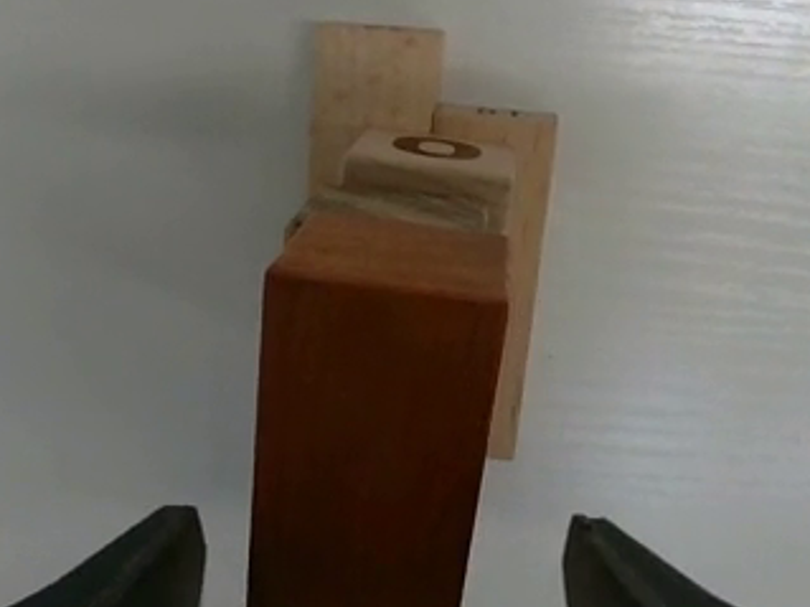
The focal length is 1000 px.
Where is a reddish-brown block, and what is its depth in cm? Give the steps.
Location: (384, 311)
Edge pixels: (258, 432), (484, 466)
Apparent span = √((484 − 258)² + (466 − 432)²) = 229 px
True span ≈ 2.9 cm
Distance from the camera = focal length × true span ÷ apparent span = 1000 × 2.9 ÷ 229 = 12.7 cm
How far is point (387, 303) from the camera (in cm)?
11.9
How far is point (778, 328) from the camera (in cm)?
21.7
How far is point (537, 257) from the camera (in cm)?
21.6
